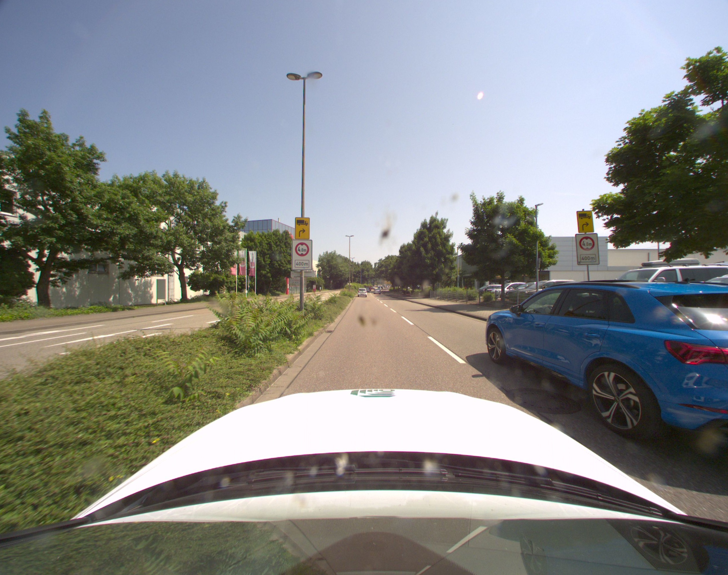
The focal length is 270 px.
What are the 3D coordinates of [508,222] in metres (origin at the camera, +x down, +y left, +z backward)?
(-4.13, -9.23, -17.99)

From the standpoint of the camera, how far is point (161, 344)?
3362mm

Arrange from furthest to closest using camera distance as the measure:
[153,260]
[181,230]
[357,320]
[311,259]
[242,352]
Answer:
[181,230]
[153,260]
[357,320]
[311,259]
[242,352]

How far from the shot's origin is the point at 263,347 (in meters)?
4.23

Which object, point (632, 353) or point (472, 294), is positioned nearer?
point (632, 353)

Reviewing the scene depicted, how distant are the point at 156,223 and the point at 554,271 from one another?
144ft

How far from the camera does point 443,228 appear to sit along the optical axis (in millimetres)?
39693

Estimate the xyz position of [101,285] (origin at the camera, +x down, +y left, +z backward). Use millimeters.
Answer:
(9, 29618, -30195)

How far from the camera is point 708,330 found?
218cm

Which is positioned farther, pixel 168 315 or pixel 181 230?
pixel 181 230

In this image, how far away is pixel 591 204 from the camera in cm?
944

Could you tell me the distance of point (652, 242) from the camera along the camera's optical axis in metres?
9.06

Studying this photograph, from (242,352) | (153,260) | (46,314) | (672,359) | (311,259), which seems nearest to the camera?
(672,359)

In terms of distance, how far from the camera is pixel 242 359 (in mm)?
3924

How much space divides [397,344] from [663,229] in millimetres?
8350

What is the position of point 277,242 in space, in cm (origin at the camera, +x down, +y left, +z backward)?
(-754, 1621, -4823)

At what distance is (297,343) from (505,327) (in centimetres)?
468

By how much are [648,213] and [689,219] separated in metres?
2.71

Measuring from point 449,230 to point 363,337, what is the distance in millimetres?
32514

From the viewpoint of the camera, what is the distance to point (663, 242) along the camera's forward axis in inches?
355

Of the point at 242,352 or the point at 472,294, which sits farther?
the point at 472,294

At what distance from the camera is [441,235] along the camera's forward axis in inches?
1493

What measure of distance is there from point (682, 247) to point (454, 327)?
22.3 ft
